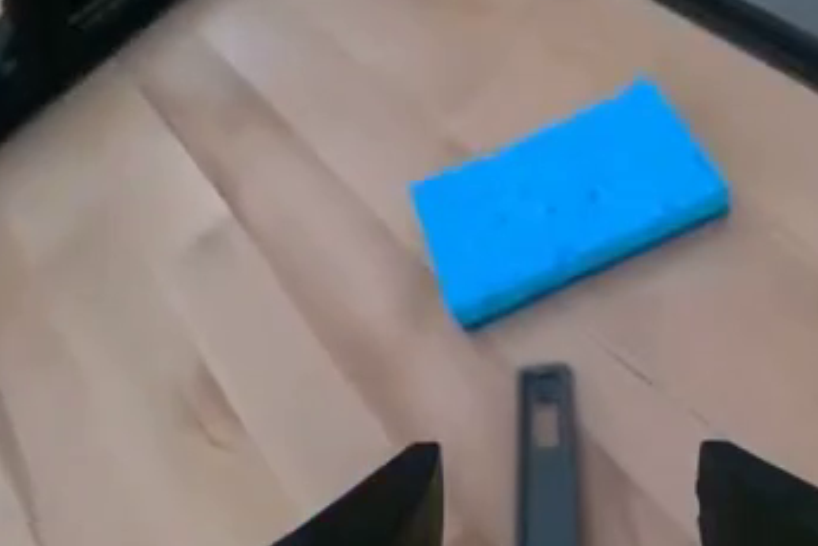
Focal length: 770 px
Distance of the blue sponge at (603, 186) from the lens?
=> roughly 27.3 centimeters
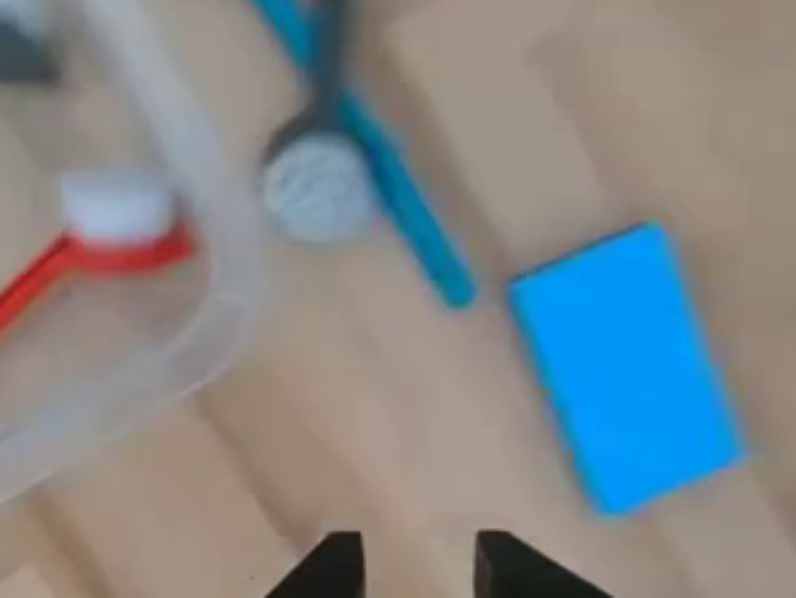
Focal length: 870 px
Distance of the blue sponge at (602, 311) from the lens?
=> roughly 33.7 centimeters
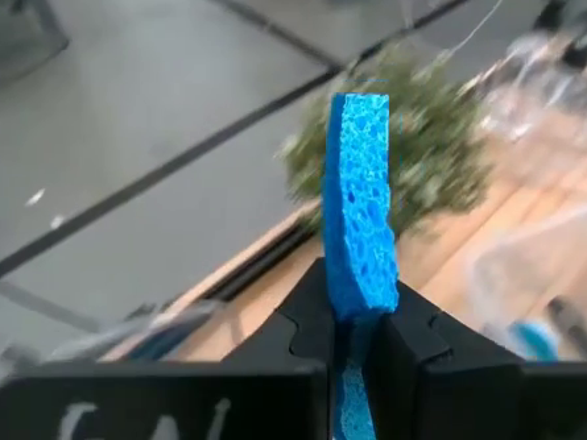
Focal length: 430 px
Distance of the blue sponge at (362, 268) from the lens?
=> roughly 8.0 centimeters
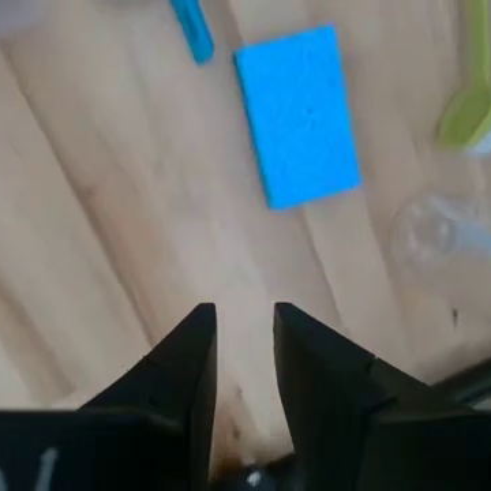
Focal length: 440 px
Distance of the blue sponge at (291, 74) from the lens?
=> roughly 27.4 centimeters
